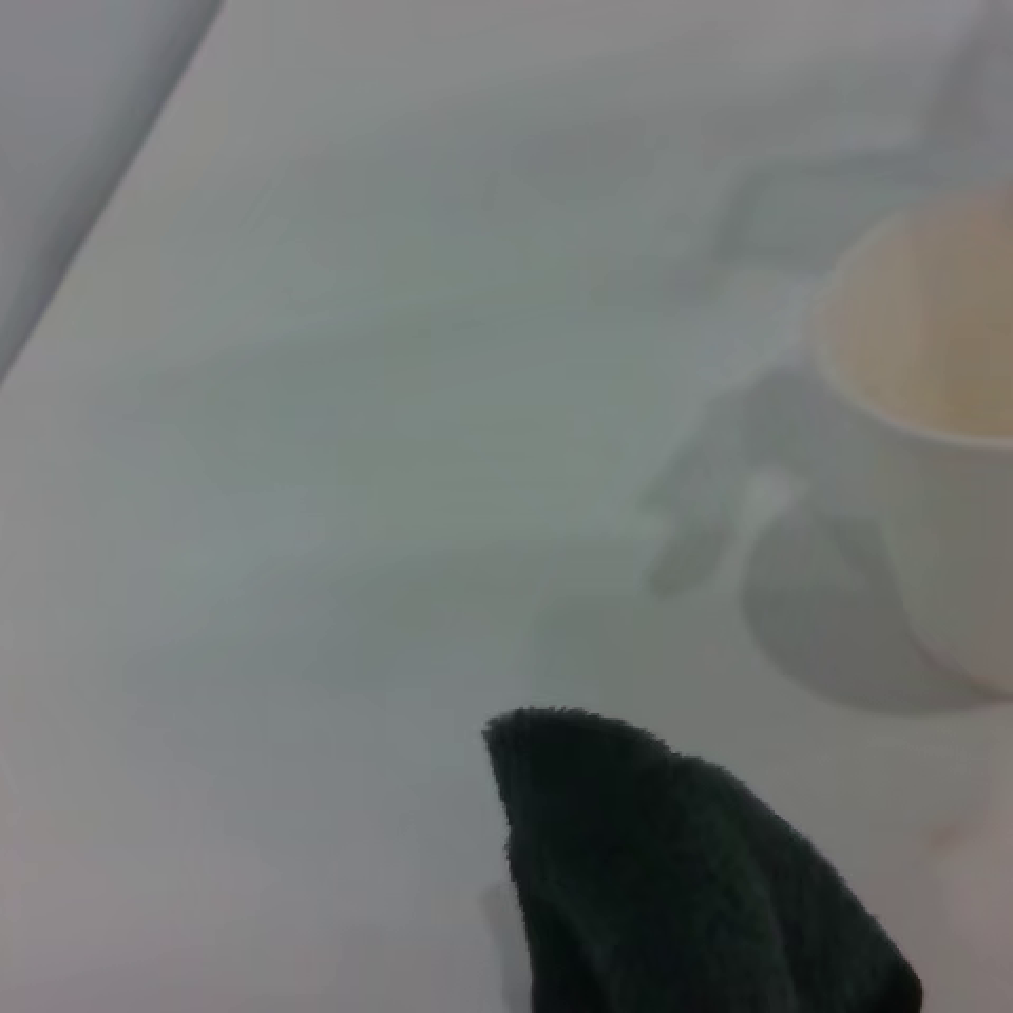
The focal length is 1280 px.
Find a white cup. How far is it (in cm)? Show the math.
Location: (959, 326)
Edge pixels: (957, 197), (957, 670)
Size in the image = 670 − 197 = 473 px
True size ≈ 9.4 cm
Depth = focal length × true size / size in the image = 1280 × 9.4 / 473 = 25.4 cm
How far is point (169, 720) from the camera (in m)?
0.33
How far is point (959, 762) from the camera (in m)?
0.26
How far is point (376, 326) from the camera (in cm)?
42.5
